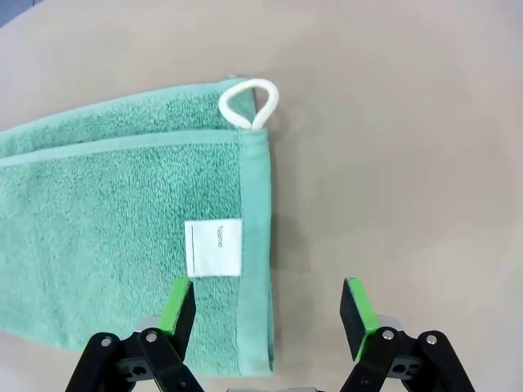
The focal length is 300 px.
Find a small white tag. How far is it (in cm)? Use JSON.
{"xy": [213, 241], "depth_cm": 17.0}
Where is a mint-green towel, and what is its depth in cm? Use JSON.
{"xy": [104, 181], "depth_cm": 16.9}
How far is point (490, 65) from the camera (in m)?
0.142
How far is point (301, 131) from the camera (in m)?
0.160
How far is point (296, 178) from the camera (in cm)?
16.5
